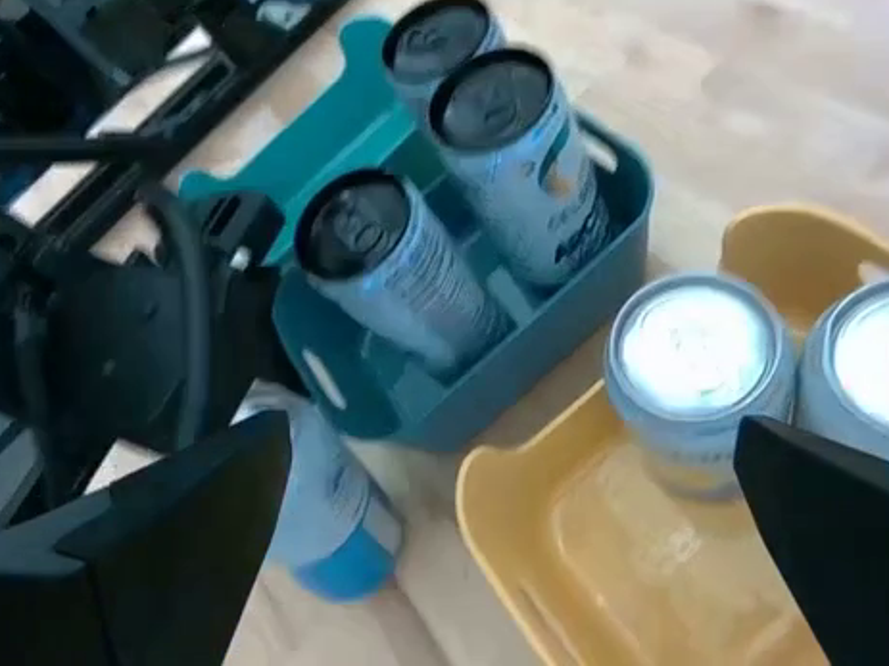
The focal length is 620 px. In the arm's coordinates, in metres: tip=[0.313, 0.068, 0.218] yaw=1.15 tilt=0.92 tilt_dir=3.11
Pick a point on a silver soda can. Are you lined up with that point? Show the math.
Silver soda can: at (699, 352)
Where the gripper would land if it went straight down: (693, 558)
Offset right in the image: about 0.026 m
Offset up in the image: about 0.053 m
Image right, in the arm's axes = (cos(yaw), sin(yaw)) = (cos(1.15), sin(1.15)) = (0.408, 0.913)
Image up, in the arm's axes = (-sin(yaw), cos(yaw)) = (-0.913, 0.408)
Move = offset right * image right + offset up * image up = 0.026 * (0.408, 0.913) + 0.053 * (-0.913, 0.408) = (-0.038, 0.045) m
Target = tip + move = (0.313, 0.068) + (-0.038, 0.045) = (0.275, 0.113) m
Distance to move = sqrt((-0.038)^2 + 0.045^2) = 0.059 m
Lined up (within 0.02 m)? 0.059 >= 0.02, so no
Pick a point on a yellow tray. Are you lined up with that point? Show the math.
Yellow tray: at (632, 572)
Where the gripper would land if it went straight down: (693, 558)
Offset right in the image: about -0.028 m
Offset up in the image: about -0.005 m
Image right, in the arm's axes = (cos(yaw), sin(yaw)) = (cos(1.15), sin(1.15)) = (0.408, 0.913)
Image up, in the arm's axes = (-sin(yaw), cos(yaw)) = (-0.913, 0.408)
Move = offset right * image right + offset up * image up = -0.028 * (0.408, 0.913) + (-0.005) * (-0.913, 0.408) = (-0.007, -0.028) m
Target = tip + move = (0.313, 0.068) + (-0.007, -0.028) = (0.306, 0.040) m
Distance to move = sqrt((-0.007)^2 + (-0.028)^2) = 0.029 m
Lined up (within 0.02 m)? 0.029 >= 0.02, so no
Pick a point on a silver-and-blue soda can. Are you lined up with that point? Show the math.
Silver-and-blue soda can: at (504, 125)
Where the gripper would land if it went straight down: (693, 558)
Offset right in the image: about -0.027 m
Offset up in the image: about 0.147 m
Image right, in the arm's axes = (cos(yaw), sin(yaw)) = (cos(1.15), sin(1.15)) = (0.408, 0.913)
Image up, in the arm's axes = (-sin(yaw), cos(yaw)) = (-0.913, 0.408)
Move = offset right * image right + offset up * image up = -0.027 * (0.408, 0.913) + 0.147 * (-0.913, 0.408) = (-0.145, 0.035) m
Target = tip + move = (0.313, 0.068) + (-0.145, 0.035) = (0.168, 0.103) m
Distance to move = sqrt((-0.145)^2 + 0.035^2) = 0.149 m
Lined up (within 0.02 m)? 0.149 >= 0.02, so no
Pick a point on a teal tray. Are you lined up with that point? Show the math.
Teal tray: at (384, 400)
Where the gripper would land if it went straight down: (693, 558)
Offset right in the image: about -0.168 m
Offset up in the image: about 0.100 m
Image right, in the arm's axes = (cos(yaw), sin(yaw)) = (cos(1.15), sin(1.15)) = (0.408, 0.913)
Image up, in the arm's axes = (-sin(yaw), cos(yaw)) = (-0.913, 0.408)
Move = offset right * image right + offset up * image up = -0.168 * (0.408, 0.913) + 0.100 * (-0.913, 0.408) = (-0.160, -0.113) m
Target = tip + move = (0.313, 0.068) + (-0.160, -0.113) = (0.153, -0.045) m
Distance to move = sqrt((-0.160)^2 + (-0.113)^2) = 0.196 m
Lined up (within 0.02 m)? 0.196 >= 0.02, so no
